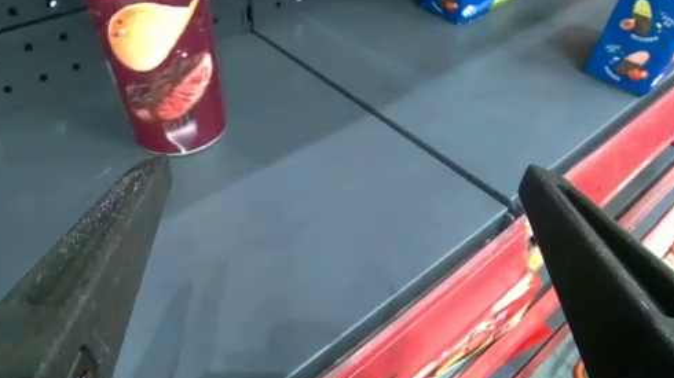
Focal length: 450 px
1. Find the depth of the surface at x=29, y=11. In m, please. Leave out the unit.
0.257
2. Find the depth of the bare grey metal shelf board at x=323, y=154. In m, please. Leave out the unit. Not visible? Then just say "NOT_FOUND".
0.258
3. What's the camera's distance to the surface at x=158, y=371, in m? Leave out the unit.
0.165
